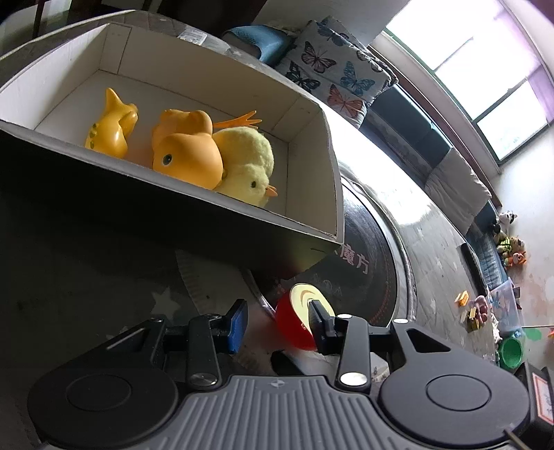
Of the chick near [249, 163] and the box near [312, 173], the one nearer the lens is the chick.
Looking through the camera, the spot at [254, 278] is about 0.205 m away.
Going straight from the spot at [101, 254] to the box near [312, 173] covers 0.189 m.
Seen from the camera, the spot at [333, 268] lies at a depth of 0.261 m.
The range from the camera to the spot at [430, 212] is 0.518 m.
